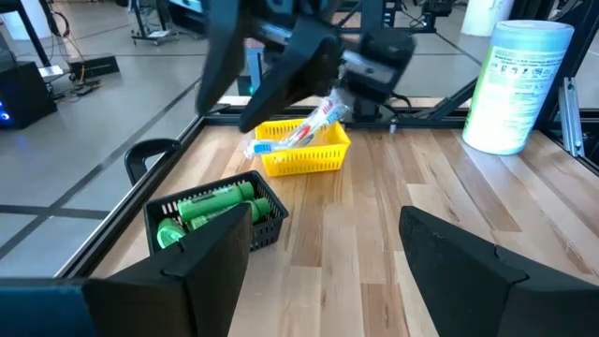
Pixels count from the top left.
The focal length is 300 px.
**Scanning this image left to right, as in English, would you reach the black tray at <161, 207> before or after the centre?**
Before

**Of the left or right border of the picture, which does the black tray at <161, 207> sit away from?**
Right

